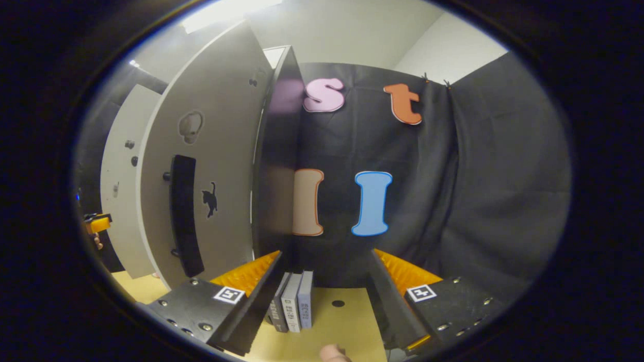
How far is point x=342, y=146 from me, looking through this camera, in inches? Estimated at 26.5 inches.
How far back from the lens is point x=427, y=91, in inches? About 25.2 inches from the camera.
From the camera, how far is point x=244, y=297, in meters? That's 0.062 meters.
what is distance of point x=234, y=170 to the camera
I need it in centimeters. 28.0 centimeters or so.
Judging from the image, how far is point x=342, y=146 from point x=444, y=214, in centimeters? They're about 63.8 centimeters apart.
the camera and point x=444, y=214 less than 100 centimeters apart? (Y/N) Y
